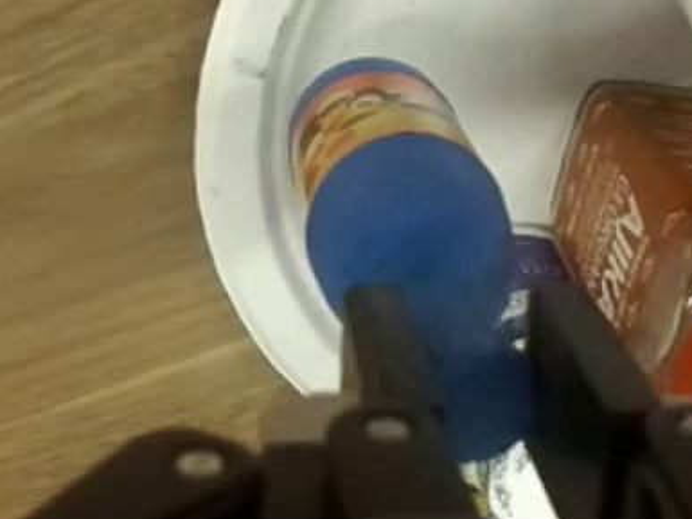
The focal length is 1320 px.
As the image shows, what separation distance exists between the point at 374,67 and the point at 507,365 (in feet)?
0.293

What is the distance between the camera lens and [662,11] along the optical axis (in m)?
0.322

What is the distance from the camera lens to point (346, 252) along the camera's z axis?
199 mm

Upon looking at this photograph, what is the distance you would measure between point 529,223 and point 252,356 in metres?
0.084

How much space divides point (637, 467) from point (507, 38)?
0.665 feet

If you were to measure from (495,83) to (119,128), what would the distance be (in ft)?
0.308

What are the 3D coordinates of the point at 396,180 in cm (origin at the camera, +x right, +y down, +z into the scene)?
(0.7, -1.2, 20.0)

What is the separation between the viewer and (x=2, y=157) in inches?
12.85

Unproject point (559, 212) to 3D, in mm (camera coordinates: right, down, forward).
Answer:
(53, -12, 339)

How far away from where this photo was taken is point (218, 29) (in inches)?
11.56

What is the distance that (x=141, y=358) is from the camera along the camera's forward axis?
14.26 inches

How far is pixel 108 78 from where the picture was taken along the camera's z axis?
0.318 meters

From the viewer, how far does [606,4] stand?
319mm

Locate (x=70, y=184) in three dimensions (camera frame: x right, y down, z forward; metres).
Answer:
(-0.071, -0.019, 0.332)

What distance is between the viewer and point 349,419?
131mm

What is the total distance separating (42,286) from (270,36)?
101 millimetres

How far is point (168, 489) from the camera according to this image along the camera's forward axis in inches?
4.54
